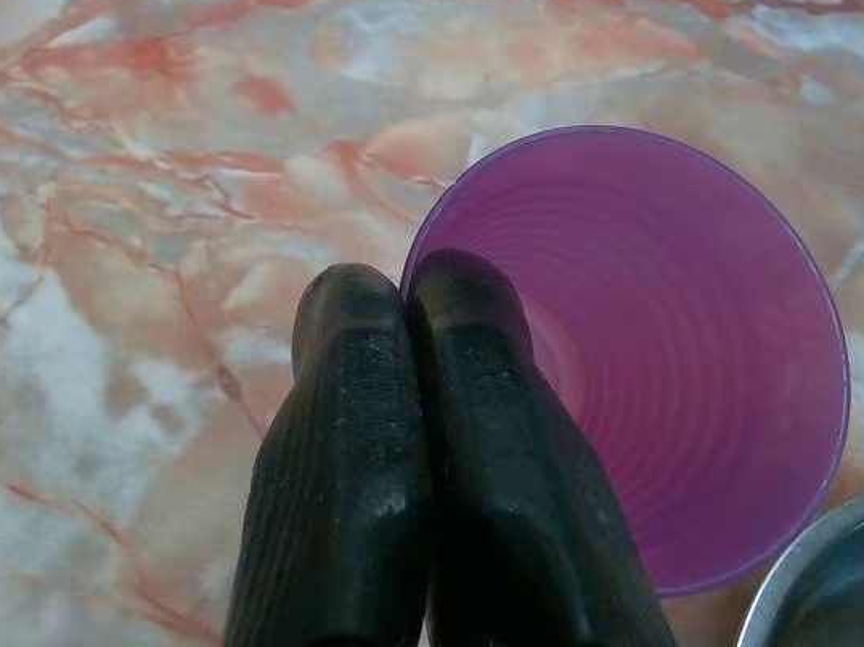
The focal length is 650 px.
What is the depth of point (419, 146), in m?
0.261
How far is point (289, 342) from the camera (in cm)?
20.3
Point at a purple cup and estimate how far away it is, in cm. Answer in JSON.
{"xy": [676, 301], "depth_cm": 14.1}
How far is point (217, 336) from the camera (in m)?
0.201
